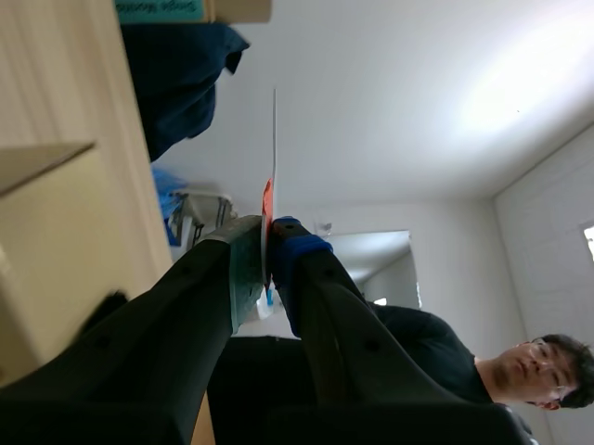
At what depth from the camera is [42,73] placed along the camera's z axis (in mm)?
317

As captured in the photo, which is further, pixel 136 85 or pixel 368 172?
pixel 368 172

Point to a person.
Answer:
[520,370]

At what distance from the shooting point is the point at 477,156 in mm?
1962

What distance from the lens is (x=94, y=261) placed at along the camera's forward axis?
19.9 cm

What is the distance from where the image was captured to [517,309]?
2.329m

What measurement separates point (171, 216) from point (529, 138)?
1.936 meters

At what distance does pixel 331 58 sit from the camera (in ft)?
4.209

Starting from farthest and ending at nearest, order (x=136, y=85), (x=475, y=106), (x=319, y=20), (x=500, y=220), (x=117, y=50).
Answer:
(x=500, y=220), (x=475, y=106), (x=319, y=20), (x=136, y=85), (x=117, y=50)

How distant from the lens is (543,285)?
208.7cm

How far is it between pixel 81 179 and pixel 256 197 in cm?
219.5

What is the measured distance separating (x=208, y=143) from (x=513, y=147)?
1576mm

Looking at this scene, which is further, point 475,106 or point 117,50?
point 475,106

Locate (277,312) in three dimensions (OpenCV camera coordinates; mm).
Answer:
(-169, 630, 2475)

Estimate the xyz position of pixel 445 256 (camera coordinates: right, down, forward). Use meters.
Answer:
(0.968, 0.245, 2.464)

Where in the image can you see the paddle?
(275, 149)

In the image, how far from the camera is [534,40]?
3.986 feet

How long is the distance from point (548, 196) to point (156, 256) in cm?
217.1

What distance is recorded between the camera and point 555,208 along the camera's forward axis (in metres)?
1.961
